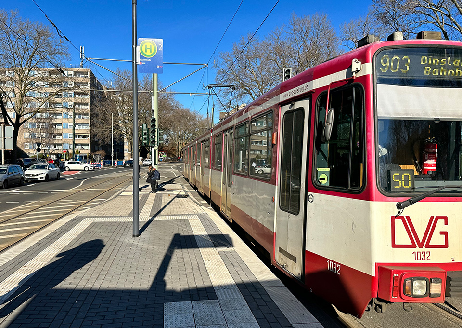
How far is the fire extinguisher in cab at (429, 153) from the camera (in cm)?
367.4
